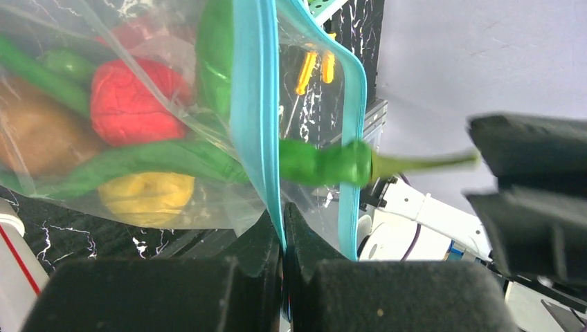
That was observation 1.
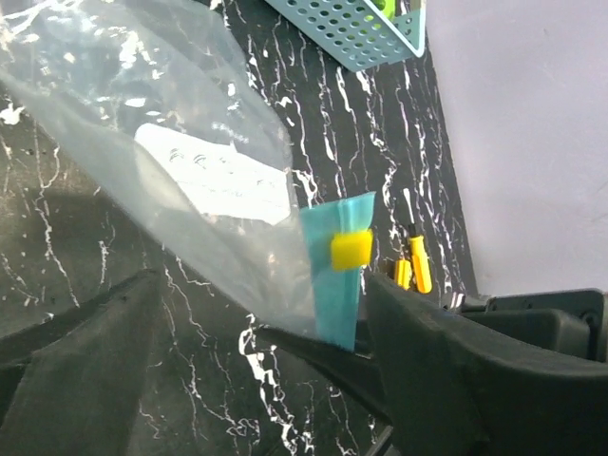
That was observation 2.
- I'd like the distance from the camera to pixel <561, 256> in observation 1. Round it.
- Approx. 14 centimetres
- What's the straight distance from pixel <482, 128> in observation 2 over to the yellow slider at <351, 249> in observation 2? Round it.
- Approx. 67 centimetres
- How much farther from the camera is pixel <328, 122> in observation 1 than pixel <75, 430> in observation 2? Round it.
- 51 centimetres
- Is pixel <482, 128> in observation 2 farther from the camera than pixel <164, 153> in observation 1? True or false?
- True
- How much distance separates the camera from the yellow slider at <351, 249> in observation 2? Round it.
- Approx. 16 centimetres
